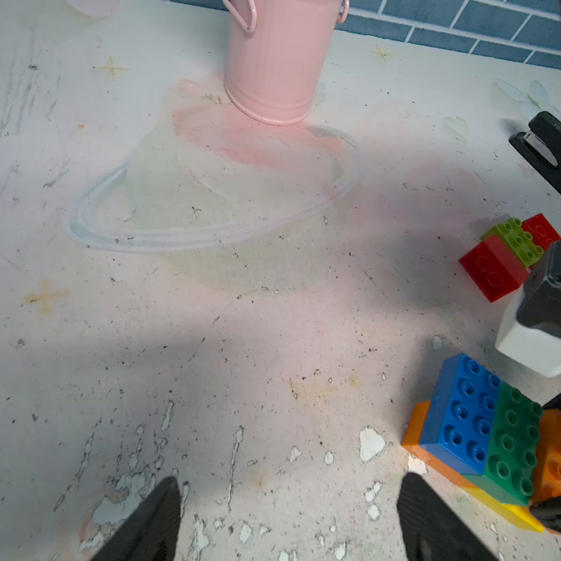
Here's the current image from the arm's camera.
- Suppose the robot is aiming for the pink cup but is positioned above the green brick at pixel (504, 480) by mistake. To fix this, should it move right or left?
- left
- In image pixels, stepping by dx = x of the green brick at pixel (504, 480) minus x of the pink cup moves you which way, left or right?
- right
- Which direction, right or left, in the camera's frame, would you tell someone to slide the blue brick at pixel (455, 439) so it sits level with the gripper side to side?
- left
